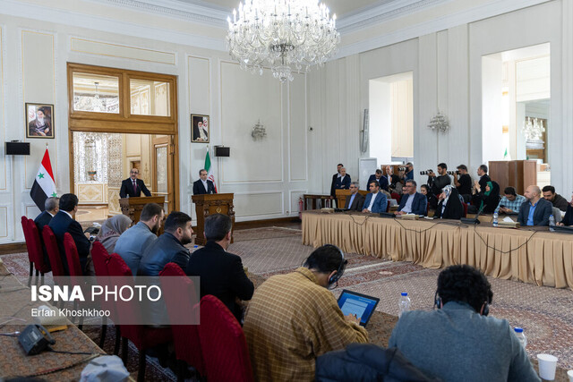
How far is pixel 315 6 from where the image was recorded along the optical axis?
696 cm

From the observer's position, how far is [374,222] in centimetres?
742

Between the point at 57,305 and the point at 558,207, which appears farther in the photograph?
the point at 558,207

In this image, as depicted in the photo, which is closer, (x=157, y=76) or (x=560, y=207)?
(x=560, y=207)

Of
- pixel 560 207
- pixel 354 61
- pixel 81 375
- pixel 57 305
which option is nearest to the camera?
pixel 81 375

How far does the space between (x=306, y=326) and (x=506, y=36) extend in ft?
28.5

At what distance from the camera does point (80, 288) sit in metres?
4.09

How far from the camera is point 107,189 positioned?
16328 millimetres

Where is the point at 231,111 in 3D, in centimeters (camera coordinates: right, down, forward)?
(-137, -199, 1121)

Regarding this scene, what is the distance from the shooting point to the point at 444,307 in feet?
5.34

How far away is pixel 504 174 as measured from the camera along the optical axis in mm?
9062

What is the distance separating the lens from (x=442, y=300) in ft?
5.52

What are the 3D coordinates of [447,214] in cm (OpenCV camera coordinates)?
(256, 37, 718)

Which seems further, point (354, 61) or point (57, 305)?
point (354, 61)

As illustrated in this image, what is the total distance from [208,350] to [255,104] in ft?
33.0

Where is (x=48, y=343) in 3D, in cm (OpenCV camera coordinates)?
(-106, 68, 201)

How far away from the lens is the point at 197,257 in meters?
2.72

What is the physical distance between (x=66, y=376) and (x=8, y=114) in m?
8.14

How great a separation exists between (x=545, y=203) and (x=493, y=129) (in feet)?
11.8

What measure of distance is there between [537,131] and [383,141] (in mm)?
6515

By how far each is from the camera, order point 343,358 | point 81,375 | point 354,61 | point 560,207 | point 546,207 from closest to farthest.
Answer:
point 343,358 → point 81,375 → point 546,207 → point 560,207 → point 354,61

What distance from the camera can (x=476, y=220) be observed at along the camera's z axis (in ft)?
20.6

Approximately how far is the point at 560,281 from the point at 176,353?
470 centimetres
